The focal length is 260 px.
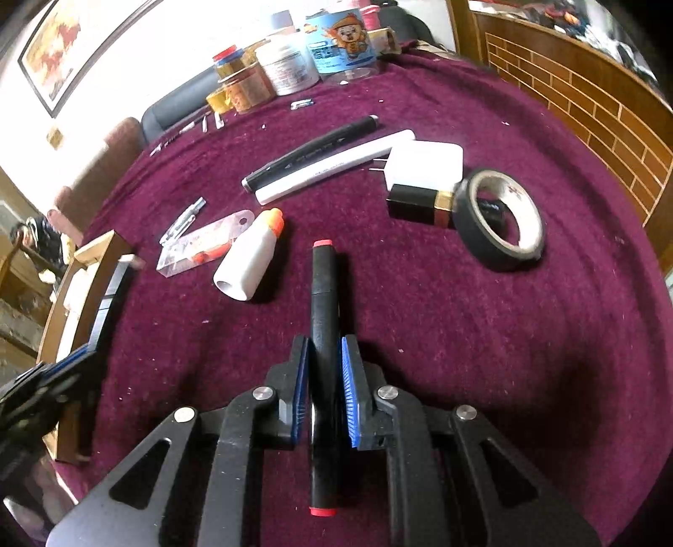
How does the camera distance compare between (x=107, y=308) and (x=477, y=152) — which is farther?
(x=107, y=308)

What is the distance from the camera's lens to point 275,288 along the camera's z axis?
16.0 centimetres

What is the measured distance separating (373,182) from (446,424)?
16.4 centimetres

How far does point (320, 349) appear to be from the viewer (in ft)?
0.368

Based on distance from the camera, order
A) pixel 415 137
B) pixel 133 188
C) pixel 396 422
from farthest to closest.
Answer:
pixel 133 188, pixel 415 137, pixel 396 422

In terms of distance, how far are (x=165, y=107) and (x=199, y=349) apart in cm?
168.1

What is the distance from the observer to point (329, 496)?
0.249 ft

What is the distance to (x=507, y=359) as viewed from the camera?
9.5 centimetres

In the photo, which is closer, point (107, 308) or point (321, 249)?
point (321, 249)

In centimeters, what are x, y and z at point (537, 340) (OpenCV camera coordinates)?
(10.6, 3.2, 9.2)

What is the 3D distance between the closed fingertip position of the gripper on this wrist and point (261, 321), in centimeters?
4.5

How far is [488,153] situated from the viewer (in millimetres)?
161

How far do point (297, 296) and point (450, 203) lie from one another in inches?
4.10

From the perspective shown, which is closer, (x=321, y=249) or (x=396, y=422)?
(x=396, y=422)

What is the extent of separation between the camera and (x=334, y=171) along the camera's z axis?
19.4cm

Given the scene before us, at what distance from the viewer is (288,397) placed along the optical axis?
7.5cm

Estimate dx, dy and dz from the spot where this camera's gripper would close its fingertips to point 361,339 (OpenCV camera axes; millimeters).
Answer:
(18, -5, -3)

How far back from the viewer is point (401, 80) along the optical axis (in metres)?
0.265

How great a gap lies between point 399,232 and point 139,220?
14.09 inches

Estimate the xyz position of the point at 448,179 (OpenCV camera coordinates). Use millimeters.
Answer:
(73, -57, 131)

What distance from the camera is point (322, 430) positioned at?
9.3 cm

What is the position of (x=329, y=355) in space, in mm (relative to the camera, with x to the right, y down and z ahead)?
(3, 35, 111)

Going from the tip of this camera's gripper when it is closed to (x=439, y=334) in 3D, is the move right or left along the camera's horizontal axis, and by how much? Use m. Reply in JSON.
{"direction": "right", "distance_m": 0.055}

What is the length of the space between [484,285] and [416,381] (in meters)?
0.061

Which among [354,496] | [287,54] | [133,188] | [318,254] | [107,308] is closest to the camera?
[354,496]

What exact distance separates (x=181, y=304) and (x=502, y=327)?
0.216m

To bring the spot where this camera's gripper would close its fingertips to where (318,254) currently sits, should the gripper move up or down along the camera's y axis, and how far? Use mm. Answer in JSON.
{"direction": "up", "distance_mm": 49}
